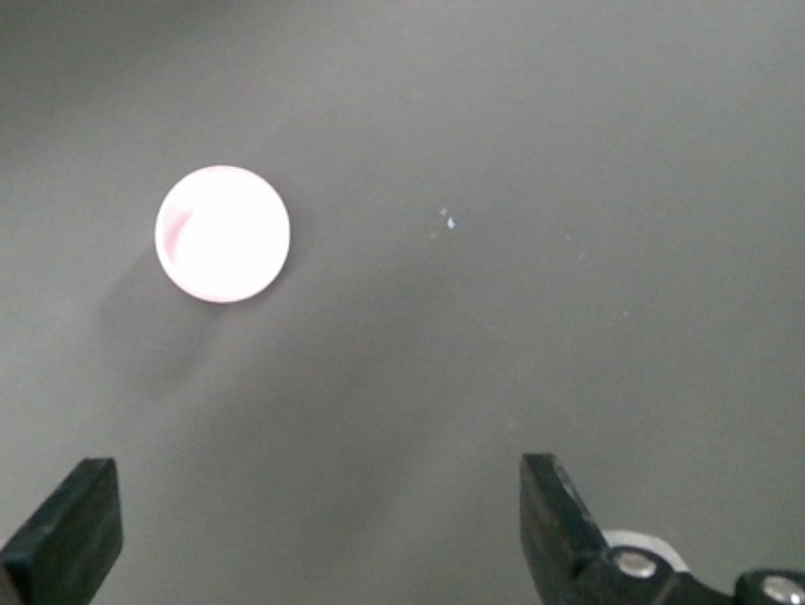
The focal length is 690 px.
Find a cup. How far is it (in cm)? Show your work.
Pixel: (222, 233)
Edges: (155, 234), (289, 234)
Size in pixels = 289 - 155 = 134 px
Physical size ≈ 7.9 cm
Distance from the camera = focal length · physical size / size in pixels = 690 · 7.9 / 134 = 40.7 cm
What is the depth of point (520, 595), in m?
0.52
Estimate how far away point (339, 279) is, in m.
0.50
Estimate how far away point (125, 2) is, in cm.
47.0
